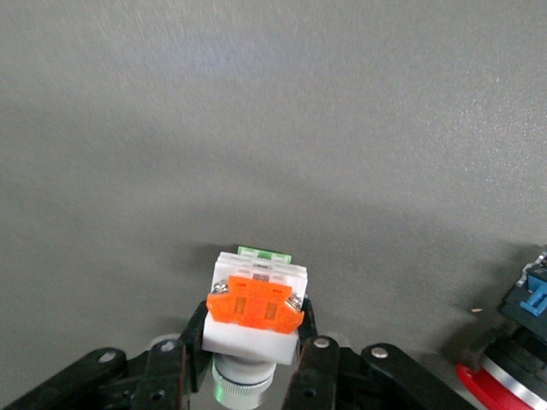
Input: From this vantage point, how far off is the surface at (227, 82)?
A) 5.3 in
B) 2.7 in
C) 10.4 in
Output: A
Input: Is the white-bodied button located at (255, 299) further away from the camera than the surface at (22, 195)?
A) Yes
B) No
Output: B
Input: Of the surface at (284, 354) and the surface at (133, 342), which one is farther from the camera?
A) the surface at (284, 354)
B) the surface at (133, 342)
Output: B
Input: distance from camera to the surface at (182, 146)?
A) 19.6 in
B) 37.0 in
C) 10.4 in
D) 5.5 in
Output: D
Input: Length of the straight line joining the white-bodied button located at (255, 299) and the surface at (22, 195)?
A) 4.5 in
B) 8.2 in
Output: A
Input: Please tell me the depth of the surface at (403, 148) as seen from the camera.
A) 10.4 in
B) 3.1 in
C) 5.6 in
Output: C
